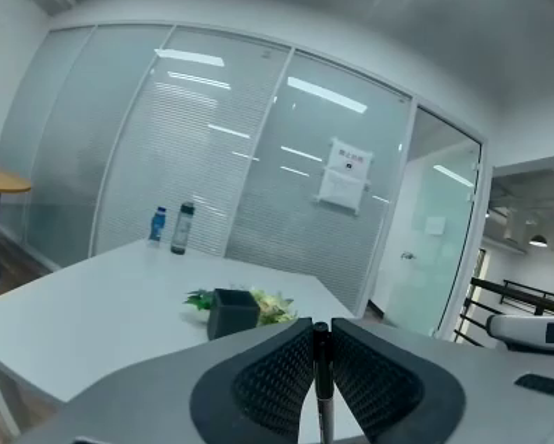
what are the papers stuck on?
the glass wall
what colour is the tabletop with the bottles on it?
the tabletop is white.
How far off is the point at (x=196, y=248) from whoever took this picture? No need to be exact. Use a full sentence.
The point at (x=196, y=248) lies at roughly 1.5 m from the camera.
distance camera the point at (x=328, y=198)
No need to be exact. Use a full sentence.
The range from the camera to the point at (x=328, y=198) is 1.5 m.
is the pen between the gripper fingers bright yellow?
no, it's mostly black
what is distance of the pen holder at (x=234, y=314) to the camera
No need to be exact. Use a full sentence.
The estimated depth of the pen holder at (x=234, y=314) from the camera is 0.4 m.
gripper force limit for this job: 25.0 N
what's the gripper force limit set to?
the gripper force limit is 25.0 N.
